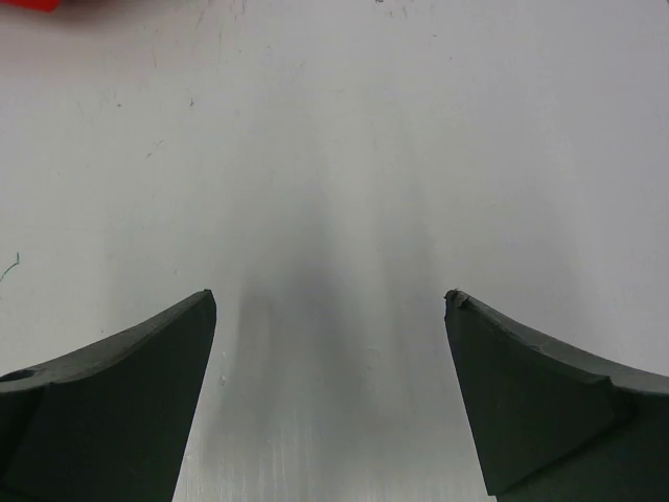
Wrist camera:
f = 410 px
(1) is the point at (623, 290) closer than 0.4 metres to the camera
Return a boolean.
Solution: true
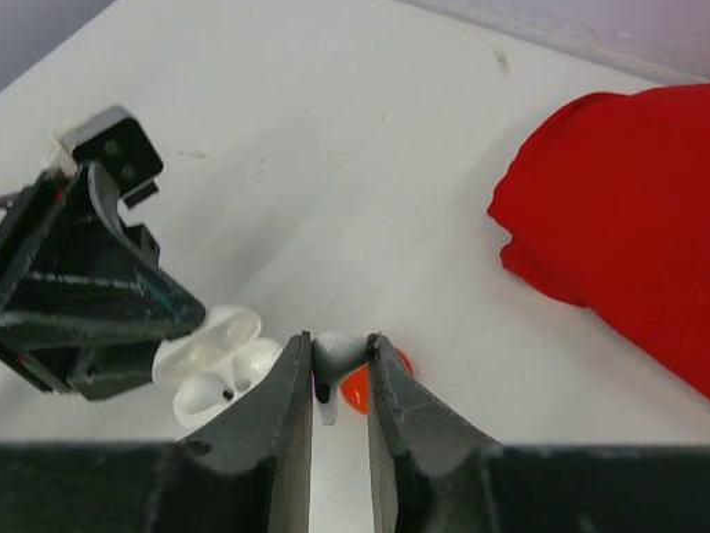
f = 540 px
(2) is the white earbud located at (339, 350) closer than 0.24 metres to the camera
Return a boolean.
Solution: true
